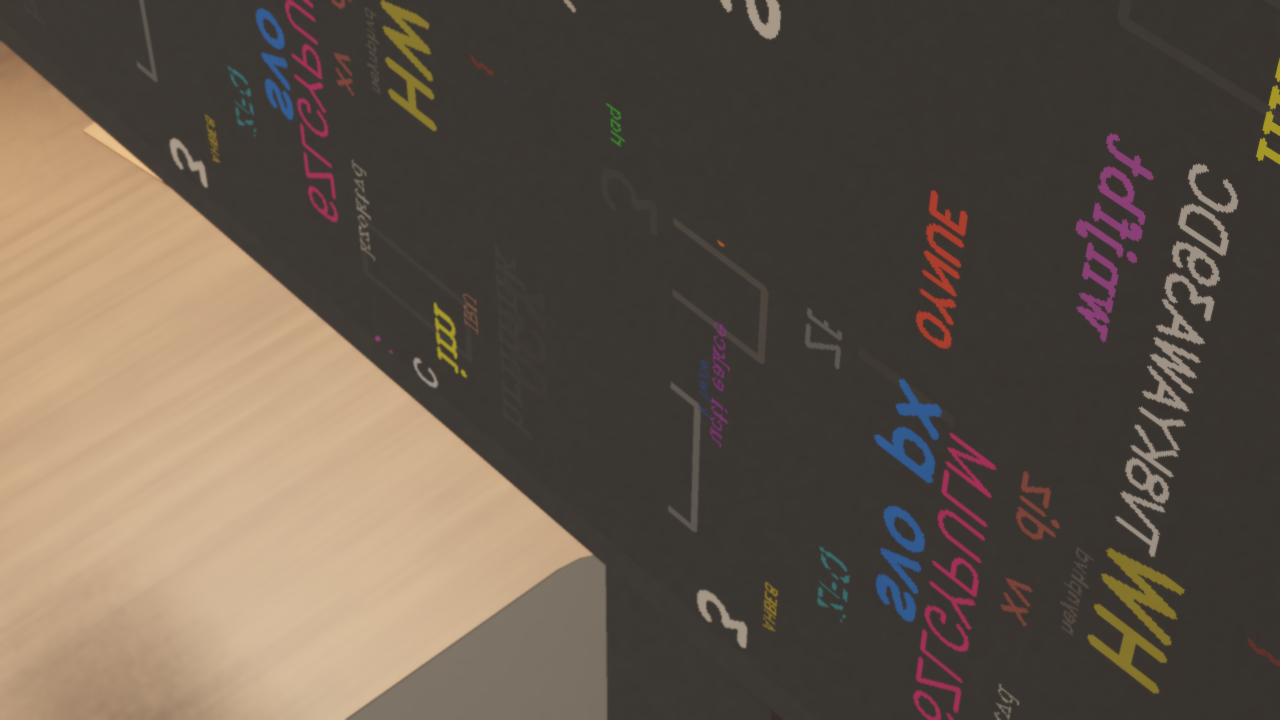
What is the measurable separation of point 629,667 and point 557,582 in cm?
13.5

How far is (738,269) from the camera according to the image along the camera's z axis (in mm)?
471

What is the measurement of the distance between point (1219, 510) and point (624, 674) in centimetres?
25.0

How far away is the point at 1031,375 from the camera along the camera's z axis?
41.9 centimetres

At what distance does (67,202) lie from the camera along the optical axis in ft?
2.877

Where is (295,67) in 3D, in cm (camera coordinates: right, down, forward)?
(-7.6, -6.4, 57.0)

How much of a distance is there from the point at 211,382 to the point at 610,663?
0.240 meters

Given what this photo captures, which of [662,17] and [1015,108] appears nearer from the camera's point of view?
[1015,108]

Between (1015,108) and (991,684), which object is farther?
(991,684)

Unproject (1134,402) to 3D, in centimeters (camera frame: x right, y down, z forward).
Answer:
(7.7, 0.7, 40.2)

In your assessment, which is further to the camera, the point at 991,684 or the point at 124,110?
the point at 124,110

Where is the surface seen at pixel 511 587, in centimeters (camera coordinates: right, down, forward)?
(-3.8, 6.7, 76.6)

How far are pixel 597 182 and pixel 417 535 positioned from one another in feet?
0.995

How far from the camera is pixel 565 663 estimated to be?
73.5 cm

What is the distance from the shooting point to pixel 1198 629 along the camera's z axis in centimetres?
42.0

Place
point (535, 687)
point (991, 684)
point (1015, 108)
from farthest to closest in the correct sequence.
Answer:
1. point (535, 687)
2. point (991, 684)
3. point (1015, 108)

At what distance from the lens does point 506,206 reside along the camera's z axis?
20.77 inches

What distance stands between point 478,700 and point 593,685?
32 mm

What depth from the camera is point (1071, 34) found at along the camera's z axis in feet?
1.214

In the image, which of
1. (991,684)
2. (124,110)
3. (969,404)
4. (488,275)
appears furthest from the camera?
(124,110)

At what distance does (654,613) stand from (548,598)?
158 millimetres

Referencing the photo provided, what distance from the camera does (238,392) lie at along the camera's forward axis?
81.8 centimetres

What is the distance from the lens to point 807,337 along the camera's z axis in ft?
1.527
